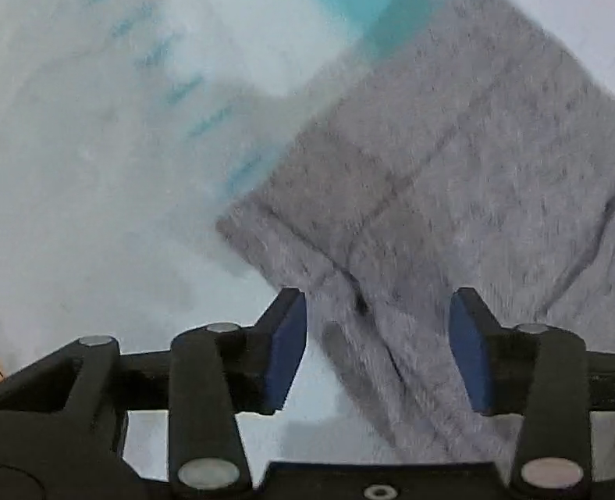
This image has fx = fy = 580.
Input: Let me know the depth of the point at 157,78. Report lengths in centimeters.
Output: 21.2 cm
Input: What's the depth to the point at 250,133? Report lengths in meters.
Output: 0.216 m
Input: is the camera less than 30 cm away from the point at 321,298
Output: yes
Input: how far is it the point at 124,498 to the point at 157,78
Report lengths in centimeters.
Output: 18.1 cm
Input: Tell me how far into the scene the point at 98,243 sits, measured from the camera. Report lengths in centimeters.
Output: 19.4 cm
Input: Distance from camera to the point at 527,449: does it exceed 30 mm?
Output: yes
